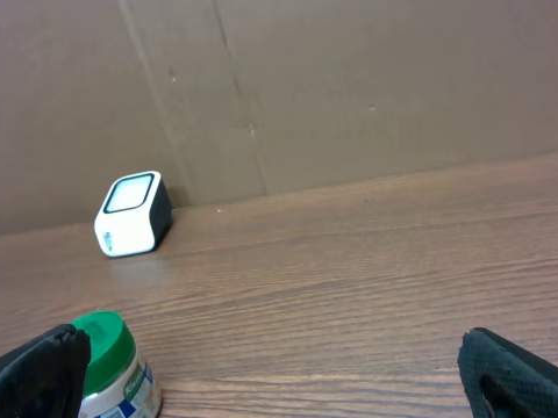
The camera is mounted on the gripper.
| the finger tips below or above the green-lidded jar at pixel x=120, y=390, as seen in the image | above |
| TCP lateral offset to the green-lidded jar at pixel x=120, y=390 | 11 centimetres to the left |
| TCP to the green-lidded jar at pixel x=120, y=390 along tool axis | 11 centimetres |
